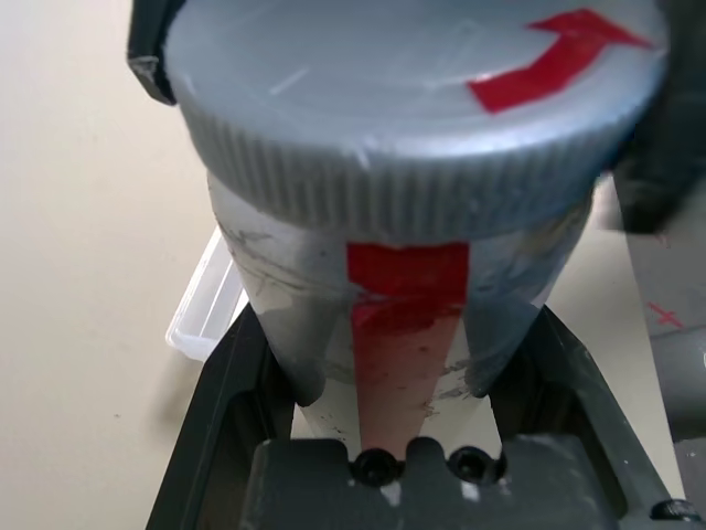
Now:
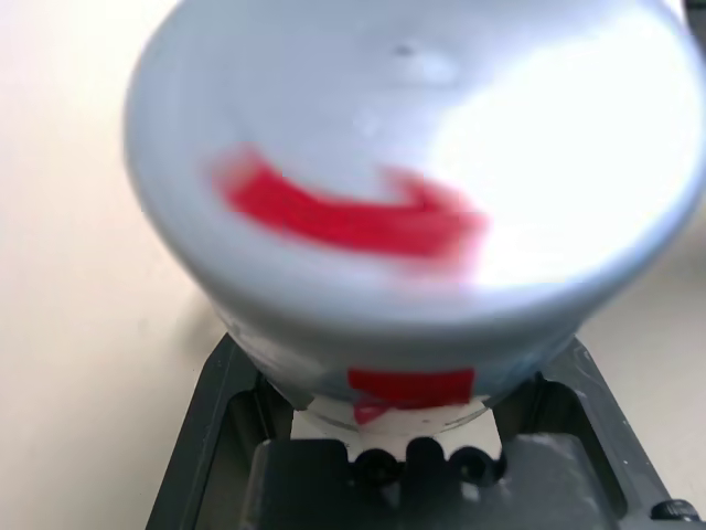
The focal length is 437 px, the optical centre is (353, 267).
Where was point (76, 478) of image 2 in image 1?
out of view
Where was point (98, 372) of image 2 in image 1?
[69, 461]
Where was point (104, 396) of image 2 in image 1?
[76, 485]
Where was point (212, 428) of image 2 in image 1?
on the gripper
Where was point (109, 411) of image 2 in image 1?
[82, 498]
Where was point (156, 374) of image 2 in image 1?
[125, 456]
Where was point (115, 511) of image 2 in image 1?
out of view
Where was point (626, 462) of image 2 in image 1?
on the gripper
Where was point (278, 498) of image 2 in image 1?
on the gripper
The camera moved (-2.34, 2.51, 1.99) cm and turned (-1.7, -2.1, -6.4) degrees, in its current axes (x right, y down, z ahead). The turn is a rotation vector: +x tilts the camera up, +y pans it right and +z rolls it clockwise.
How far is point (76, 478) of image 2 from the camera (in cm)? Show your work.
Match in image 1: out of view, so can't triangulate
Depth ≈ 18.0 cm
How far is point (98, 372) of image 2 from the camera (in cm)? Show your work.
Match in image 1: (69, 461)
Lens distortion: small
Without the rotation = (69, 461) rotated by (1.7, 2.1, 6.4) degrees = (76, 411)
Disparity in y = 411 − 372 = 39 px
Pixels from centre = 411 − 267 = 144 px
Depth = (focal length × move down − pixels from centre × move ahead) ÷ disparity = (437 × 2.51 − 144 × 1.99) ÷ 39 = (1096.87 − 286.56) ÷ 39 = 810.31 ÷ 39 = 20.8 cm
